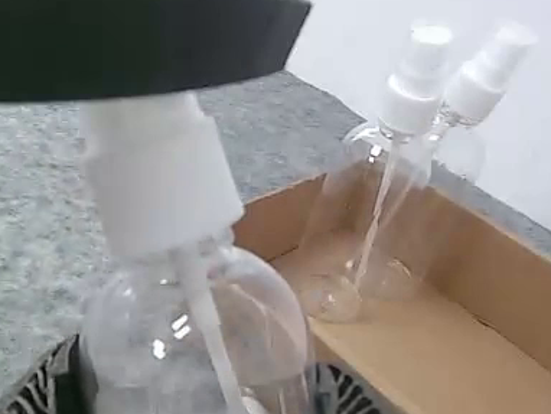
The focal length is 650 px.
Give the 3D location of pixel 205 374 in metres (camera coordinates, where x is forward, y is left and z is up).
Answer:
(0.105, 0.011, -0.027)

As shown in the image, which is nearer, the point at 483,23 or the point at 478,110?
the point at 478,110

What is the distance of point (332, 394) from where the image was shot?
0.112 metres

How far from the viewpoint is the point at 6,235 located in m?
0.311

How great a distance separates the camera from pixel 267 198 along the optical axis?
317 millimetres

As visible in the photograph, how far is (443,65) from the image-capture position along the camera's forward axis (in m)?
0.264

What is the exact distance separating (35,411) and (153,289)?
0.027 m

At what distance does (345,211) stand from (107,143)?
21.5cm

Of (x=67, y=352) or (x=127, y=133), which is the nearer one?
(x=127, y=133)

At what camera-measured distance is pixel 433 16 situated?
0.499 m

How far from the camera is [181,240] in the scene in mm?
93

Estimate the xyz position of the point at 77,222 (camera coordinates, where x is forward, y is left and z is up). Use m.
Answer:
(0.336, 0.104, -0.008)

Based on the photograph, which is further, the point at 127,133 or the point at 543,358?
the point at 543,358

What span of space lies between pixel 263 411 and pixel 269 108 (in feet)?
1.396

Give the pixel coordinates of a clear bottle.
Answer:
[191, 364]

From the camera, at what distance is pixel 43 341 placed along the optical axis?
26.6 centimetres

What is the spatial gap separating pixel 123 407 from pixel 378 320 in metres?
0.247

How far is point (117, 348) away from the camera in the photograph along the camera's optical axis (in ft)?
0.349
